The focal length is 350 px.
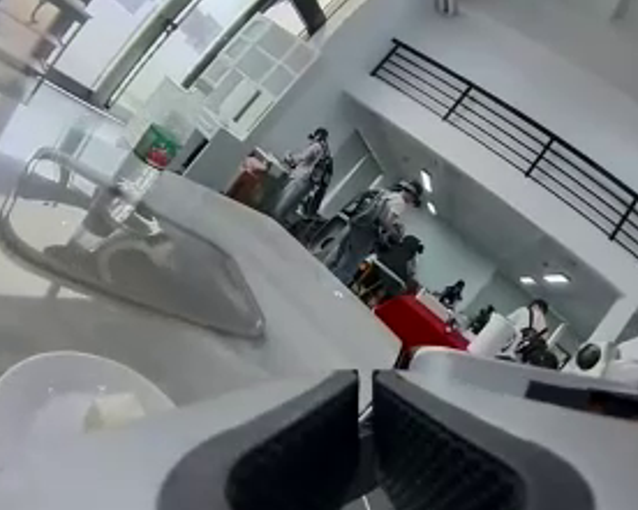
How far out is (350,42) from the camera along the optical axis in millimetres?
4457

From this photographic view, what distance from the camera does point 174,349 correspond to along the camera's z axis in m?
0.356

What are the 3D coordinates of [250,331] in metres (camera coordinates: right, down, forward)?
(-0.096, 0.108, 0.495)

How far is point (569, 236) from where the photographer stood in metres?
3.916

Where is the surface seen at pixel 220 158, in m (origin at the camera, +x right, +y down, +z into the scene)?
(-0.888, -0.843, 2.990)

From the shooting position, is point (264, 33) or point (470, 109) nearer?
point (264, 33)

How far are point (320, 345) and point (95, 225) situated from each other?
0.410m

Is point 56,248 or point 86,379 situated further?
point 56,248

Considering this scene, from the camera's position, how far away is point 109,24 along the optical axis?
2613 mm

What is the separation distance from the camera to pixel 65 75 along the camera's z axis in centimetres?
266.7

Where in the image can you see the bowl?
(58, 418)

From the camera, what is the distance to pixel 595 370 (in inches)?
6.70

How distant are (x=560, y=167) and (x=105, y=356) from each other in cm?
542.7

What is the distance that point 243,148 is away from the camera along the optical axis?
312.3 cm

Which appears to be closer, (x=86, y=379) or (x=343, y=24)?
(x=86, y=379)

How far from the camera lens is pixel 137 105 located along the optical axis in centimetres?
340.4

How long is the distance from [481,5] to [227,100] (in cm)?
483.7

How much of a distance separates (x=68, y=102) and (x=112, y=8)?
3.156 ft
